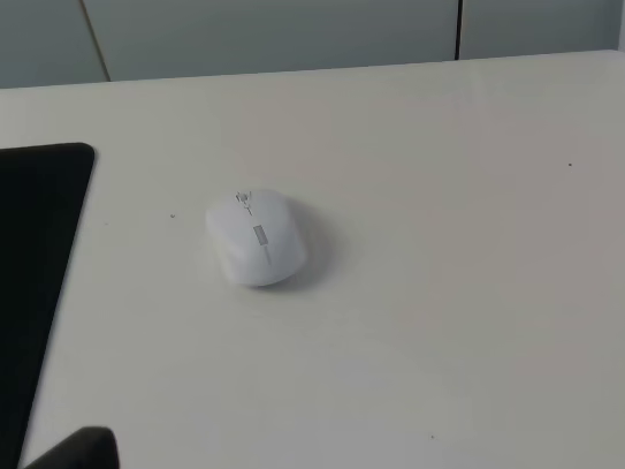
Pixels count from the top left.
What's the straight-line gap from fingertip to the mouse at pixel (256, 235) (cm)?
about 36.2 cm
